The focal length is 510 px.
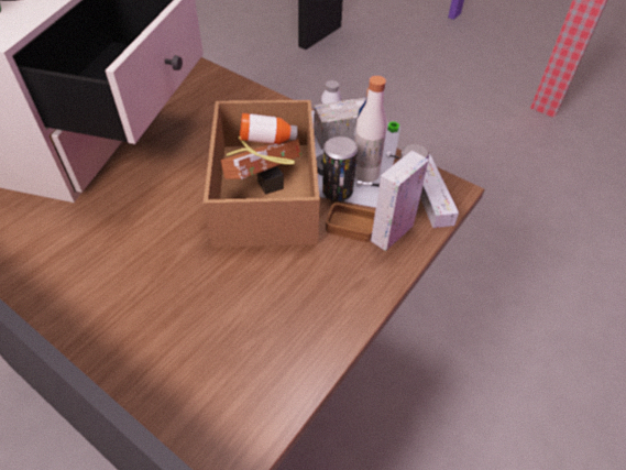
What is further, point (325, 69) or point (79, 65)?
point (325, 69)

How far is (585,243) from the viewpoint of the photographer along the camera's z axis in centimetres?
198.6

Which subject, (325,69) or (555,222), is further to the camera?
(325,69)

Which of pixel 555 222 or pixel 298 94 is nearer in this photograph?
pixel 555 222

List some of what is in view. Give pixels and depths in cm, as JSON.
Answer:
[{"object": "box", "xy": [437, 198], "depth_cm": 102.0}, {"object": "bottle", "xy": [371, 132], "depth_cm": 100.1}, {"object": "block", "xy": [271, 179], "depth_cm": 104.3}]

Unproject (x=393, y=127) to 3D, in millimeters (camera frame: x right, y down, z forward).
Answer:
(190, -256, 1209)

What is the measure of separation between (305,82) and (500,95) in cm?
102.0

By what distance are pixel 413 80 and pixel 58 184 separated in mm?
2119

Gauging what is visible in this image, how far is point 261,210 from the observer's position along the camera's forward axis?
0.909 meters

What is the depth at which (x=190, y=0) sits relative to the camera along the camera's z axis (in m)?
1.003

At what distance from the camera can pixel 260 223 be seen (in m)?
0.934

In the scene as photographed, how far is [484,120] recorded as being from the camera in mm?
2501

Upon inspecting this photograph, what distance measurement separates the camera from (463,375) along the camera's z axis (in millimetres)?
1617

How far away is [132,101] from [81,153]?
8.80 inches

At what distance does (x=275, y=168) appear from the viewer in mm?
1058

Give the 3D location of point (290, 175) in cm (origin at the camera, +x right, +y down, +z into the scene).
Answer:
(-4.7, -12.8, 110.8)

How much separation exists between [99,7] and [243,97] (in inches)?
14.75

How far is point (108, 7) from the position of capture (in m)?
1.069
